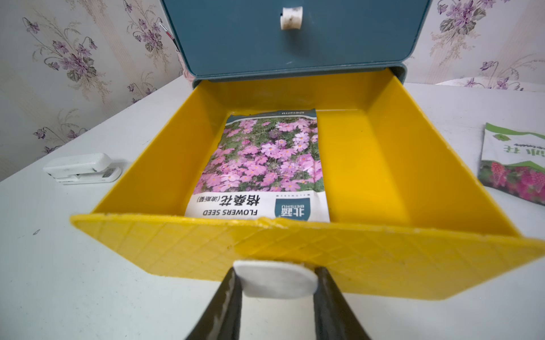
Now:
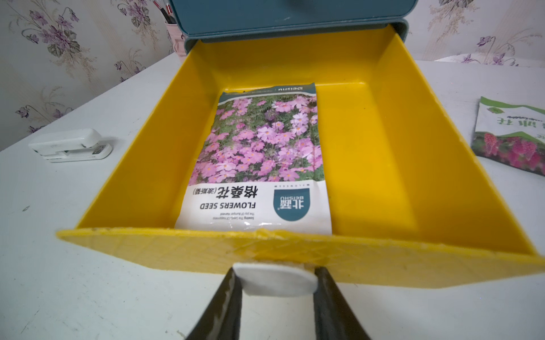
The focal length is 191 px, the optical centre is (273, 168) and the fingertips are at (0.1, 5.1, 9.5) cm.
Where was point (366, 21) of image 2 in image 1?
[365, 65]
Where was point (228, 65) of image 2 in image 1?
[235, 95]
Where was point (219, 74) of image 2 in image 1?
[226, 101]
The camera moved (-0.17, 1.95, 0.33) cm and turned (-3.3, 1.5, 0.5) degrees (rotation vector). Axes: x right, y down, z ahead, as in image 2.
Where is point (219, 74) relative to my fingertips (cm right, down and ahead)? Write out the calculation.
Same point in image 1: (226, 101)
Lens distortion: small, but non-square pixels can throw off triangulation
Estimated depth ≈ 21.5 cm
Right of the camera ≈ -6.1 cm
Down from the camera ≈ -9.9 cm
Offset = (right, down, depth) - fingertips = (-6.1, -9.9, 21.5) - (0.1, 5.1, 9.5) = (-6.2, -15.0, 12.0) cm
Between the fingers? no
